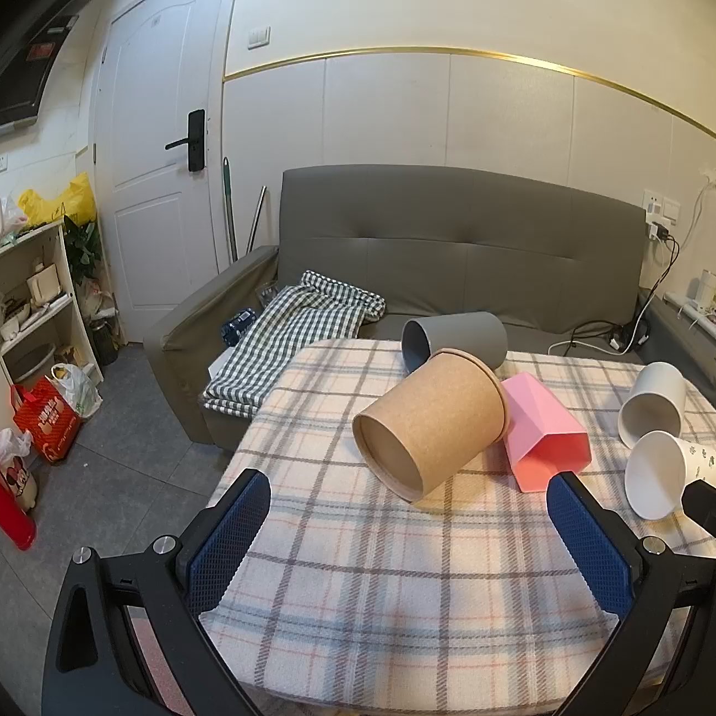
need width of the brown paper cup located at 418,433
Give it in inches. 2.8 in
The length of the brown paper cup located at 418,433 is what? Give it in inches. 4.6 in
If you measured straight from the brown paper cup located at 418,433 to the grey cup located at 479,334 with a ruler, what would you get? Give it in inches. 6.8 in
